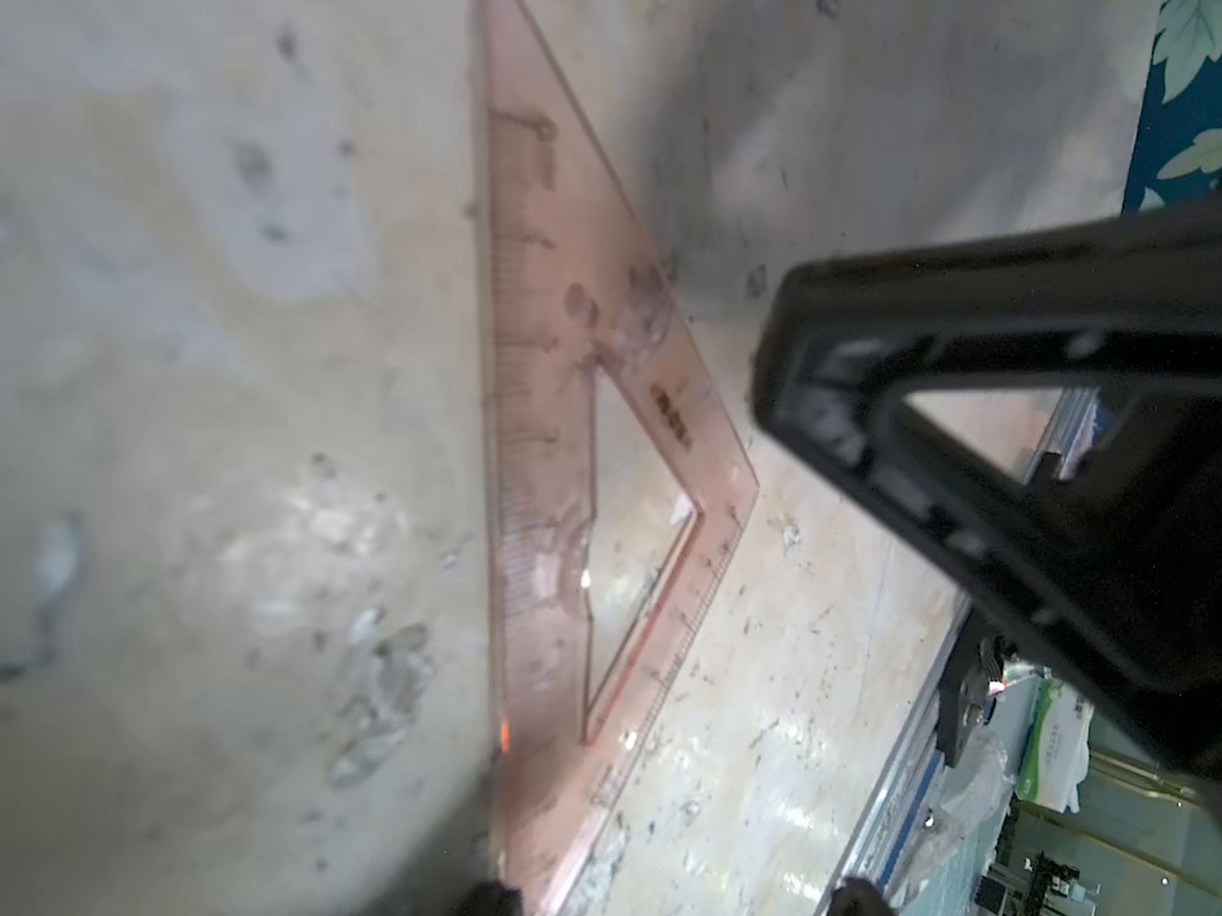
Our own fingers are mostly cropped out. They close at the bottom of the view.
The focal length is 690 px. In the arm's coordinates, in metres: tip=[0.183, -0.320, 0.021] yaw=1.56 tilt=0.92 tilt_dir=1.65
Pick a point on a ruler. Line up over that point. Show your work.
Ruler: at (588, 324)
Spot straight below the gripper: (682, 912)
Offset right in the picture: about 0.001 m
Offset up in the picture: about 0.073 m
Picture right, in the arm's axes = (cos(yaw), sin(yaw)) = (cos(1.56), sin(1.56)) = (0.011, 1.000)
Picture up, in the arm's axes = (-sin(yaw), cos(yaw)) = (-1.000, 0.011)
Move = offset right * picture right + offset up * picture up = 0.001 * (0.011, 1.000) + 0.073 * (-1.000, 0.011) = (-0.073, 0.002) m
Goal = tip + move = (0.183, -0.320) + (-0.073, 0.002) = (0.110, -0.318) m
Length of the move = sqrt((-0.073)^2 + 0.002^2) = 0.073 m
Lined up before moving (within 0.02 m)? 0.073 >= 0.02, so no
